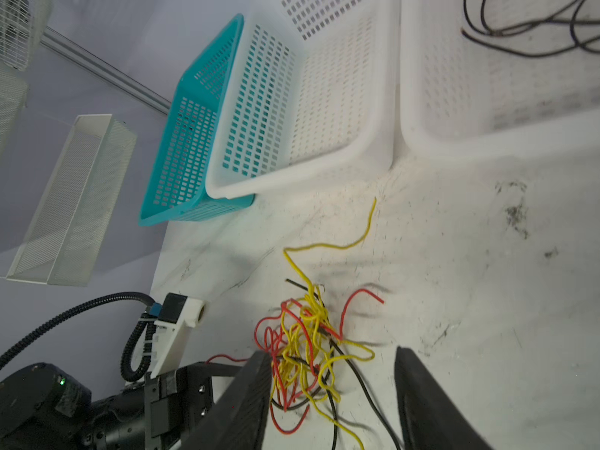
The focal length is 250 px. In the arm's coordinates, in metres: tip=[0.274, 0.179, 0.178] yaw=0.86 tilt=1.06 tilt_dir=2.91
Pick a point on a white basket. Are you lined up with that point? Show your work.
White basket: at (305, 128)
Going straight down, the gripper lands at: (451, 346)
Offset right in the image ≈ -0.161 m
Offset up in the image ≈ 0.294 m
Image right, in the arm's axes = (cos(yaw), sin(yaw)) = (cos(0.86), sin(0.86)) = (0.652, 0.758)
Image up, in the arm's axes = (-sin(yaw), cos(yaw)) = (-0.758, 0.652)
Move = offset right · image right + offset up · image up = -0.161 · (0.652, 0.758) + 0.294 · (-0.758, 0.652) = (-0.328, 0.070) m
Target = tip + move = (0.274, 0.179) + (-0.328, 0.070) = (-0.054, 0.249) m
Distance to move = √((-0.328)² + 0.070²) = 0.335 m
Lined up (within 0.02 m)? 0.335 ≥ 0.02, so no
